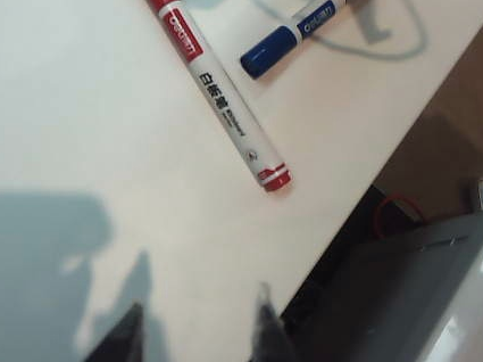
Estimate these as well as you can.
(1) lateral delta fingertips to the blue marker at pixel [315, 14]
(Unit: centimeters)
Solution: Right: 4.4cm
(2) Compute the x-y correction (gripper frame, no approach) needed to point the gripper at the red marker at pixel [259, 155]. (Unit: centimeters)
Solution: Right: 1.2cm and down: 6.7cm
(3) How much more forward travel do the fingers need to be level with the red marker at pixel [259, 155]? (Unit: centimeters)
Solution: 15.9cm
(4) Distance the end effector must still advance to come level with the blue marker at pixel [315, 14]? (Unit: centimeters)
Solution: 22.0cm
